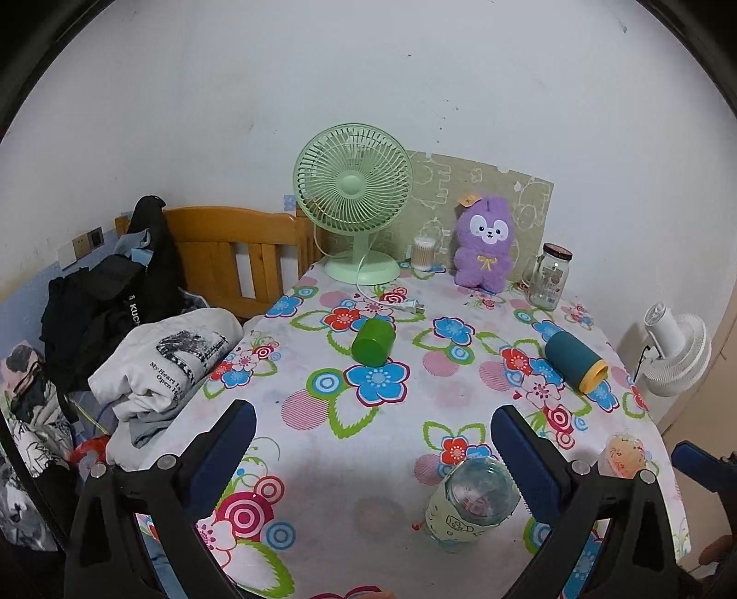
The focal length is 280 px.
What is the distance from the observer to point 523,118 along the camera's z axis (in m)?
0.470

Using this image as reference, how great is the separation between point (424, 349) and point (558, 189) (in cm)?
55.2

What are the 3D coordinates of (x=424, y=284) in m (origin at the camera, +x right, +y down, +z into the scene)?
(0.119, -0.085, 0.621)

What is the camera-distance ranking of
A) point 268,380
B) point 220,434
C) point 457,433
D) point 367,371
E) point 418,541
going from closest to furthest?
1. point 220,434
2. point 418,541
3. point 457,433
4. point 268,380
5. point 367,371

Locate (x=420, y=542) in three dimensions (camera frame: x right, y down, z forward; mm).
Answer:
(43, 196, 193)

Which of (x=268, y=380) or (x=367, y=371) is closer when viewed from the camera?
(x=268, y=380)

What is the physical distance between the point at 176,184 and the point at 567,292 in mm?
1285

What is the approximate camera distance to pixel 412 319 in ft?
1.638

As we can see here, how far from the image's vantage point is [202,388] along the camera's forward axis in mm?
323

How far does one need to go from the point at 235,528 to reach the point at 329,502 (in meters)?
0.095

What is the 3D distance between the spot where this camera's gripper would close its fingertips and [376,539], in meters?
0.170

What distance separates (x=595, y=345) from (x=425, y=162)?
565 mm

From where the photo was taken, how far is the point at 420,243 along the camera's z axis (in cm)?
65.8

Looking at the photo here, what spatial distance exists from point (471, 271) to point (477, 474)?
49.7 centimetres

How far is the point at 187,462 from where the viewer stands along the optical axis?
64 mm

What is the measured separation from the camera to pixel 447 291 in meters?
0.603

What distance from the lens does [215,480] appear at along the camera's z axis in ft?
0.230

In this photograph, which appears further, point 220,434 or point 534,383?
point 534,383

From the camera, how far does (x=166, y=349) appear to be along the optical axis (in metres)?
0.461

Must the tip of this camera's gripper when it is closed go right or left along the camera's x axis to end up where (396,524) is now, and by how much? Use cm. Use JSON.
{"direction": "right", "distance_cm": 2.3}

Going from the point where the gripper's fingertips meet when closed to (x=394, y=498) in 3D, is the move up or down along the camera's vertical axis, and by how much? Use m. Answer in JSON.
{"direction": "down", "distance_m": 0.134}

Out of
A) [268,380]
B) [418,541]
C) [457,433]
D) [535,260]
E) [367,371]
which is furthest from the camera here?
[535,260]

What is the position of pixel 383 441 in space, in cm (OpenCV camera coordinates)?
(1.3, 13.0, 29.0)

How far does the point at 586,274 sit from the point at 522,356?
0.462 meters

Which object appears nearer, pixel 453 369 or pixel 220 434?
pixel 220 434

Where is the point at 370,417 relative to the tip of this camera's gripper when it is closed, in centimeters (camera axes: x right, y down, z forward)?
(-0.1, 7.6, 18.6)

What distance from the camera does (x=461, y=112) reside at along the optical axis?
50.3 cm
